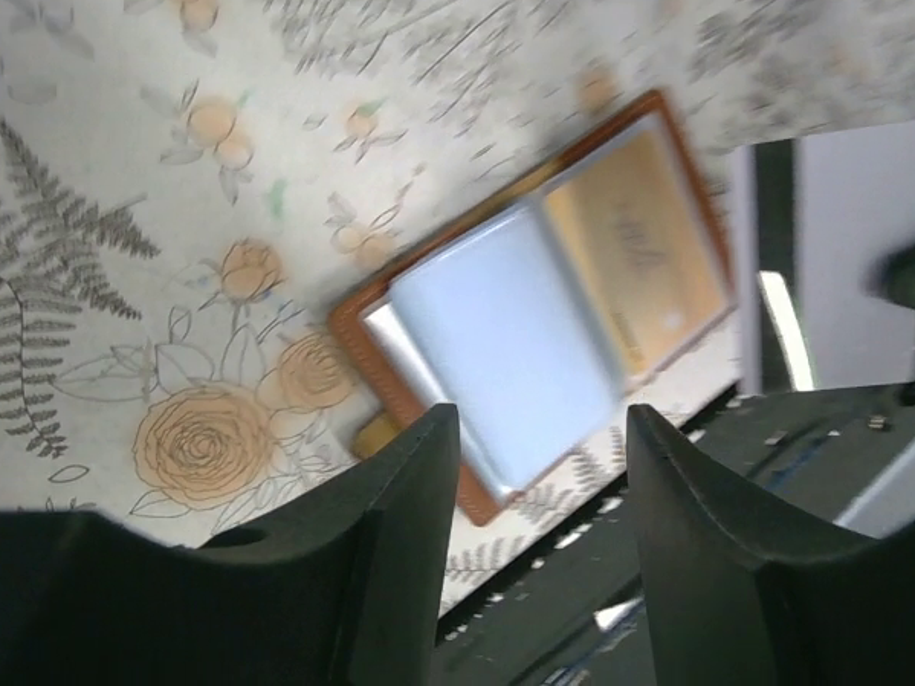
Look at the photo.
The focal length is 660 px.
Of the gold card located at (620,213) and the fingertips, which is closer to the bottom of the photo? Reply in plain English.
The fingertips are nearer the bottom of the photo than the gold card located at (620,213).
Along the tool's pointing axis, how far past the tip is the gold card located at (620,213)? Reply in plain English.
Around 0.11 m forward.
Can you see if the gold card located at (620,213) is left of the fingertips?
no
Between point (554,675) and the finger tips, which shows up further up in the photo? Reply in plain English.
In the photo, the finger tips appear further up.
